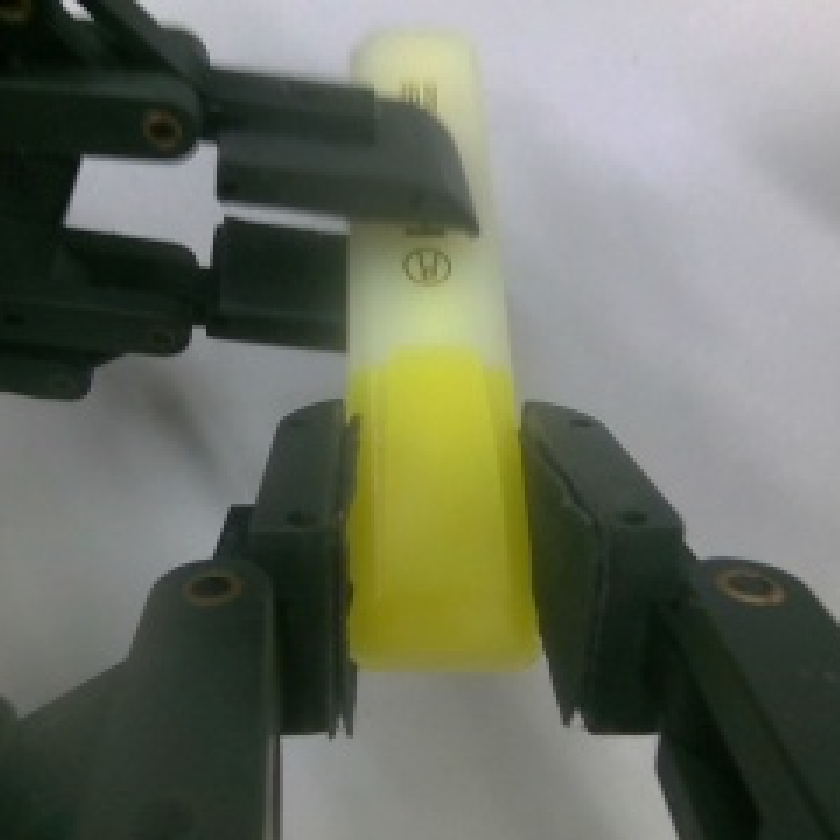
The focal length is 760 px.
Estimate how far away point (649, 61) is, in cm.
20.1
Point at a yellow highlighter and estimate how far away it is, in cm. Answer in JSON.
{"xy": [435, 530], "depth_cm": 7.9}
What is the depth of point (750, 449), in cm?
15.5
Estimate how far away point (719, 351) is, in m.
0.165
